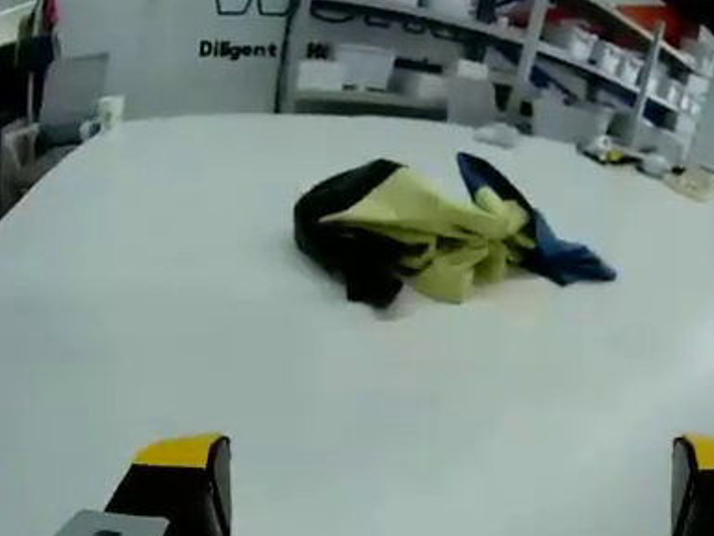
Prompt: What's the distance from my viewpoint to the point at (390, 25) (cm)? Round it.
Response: ~243 centimeters.

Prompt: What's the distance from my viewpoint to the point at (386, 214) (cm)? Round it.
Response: ~34 centimeters.

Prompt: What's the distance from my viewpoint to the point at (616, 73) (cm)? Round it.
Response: ~255 centimeters.

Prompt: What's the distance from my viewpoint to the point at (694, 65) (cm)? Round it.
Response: ~277 centimeters.

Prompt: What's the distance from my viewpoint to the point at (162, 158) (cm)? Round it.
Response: ~60 centimeters.

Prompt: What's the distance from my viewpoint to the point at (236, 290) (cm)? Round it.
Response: ~31 centimeters.

